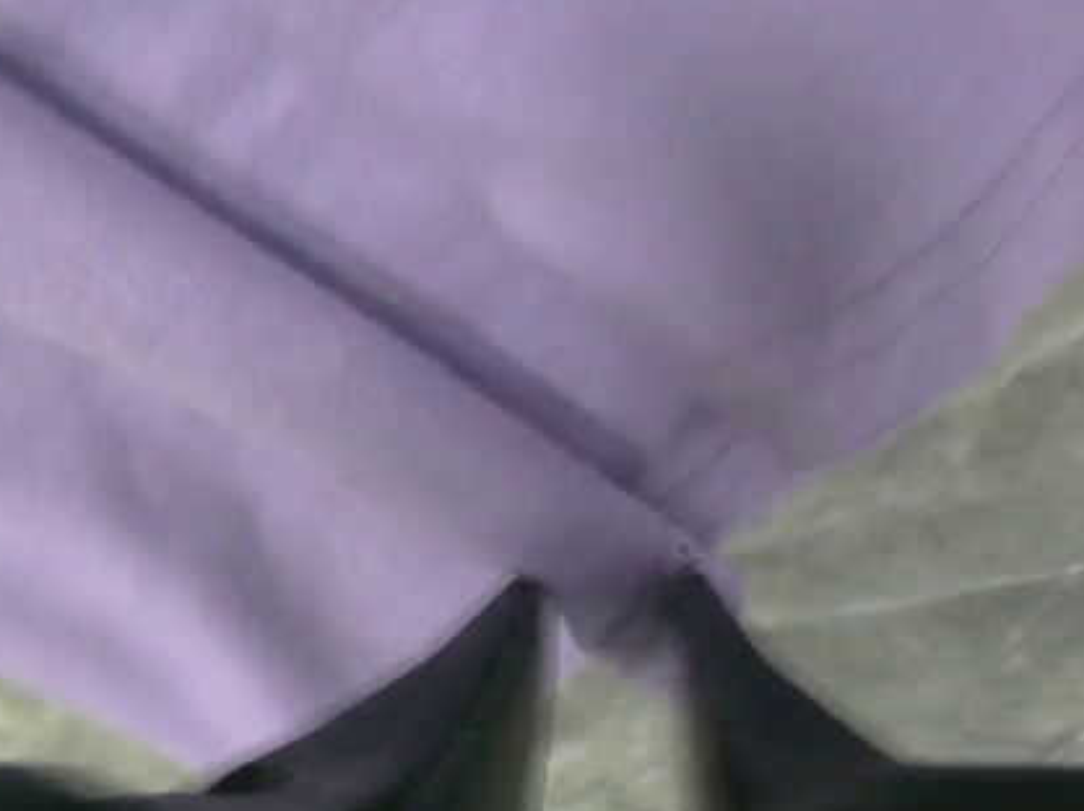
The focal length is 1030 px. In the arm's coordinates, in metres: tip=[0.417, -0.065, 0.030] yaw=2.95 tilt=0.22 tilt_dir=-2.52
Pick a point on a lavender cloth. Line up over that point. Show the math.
Lavender cloth: pixel (318, 237)
Where the gripper would land: (609, 592)
Offset right in the image ≈ -0.031 m
Offset up in the image ≈ 0.054 m
Image right, in the arm's axes = (cos(yaw), sin(yaw)) = (cos(2.95), sin(2.95)) = (-0.982, 0.190)
Image up, in the arm's axes = (-sin(yaw), cos(yaw)) = (-0.190, -0.982)
Move = offset right × image right + offset up × image up = -0.031 × (-0.982, 0.190) + 0.054 × (-0.190, -0.982) = (0.020, -0.059) m
New position = tip + move = (0.417, -0.065) + (0.020, -0.059) = (0.437, -0.124) m
Length of the move = √(0.020² + (-0.059)²) = 0.062 m
Lined up before moving (within 0.02 m)? 0.062 ≥ 0.02, so no
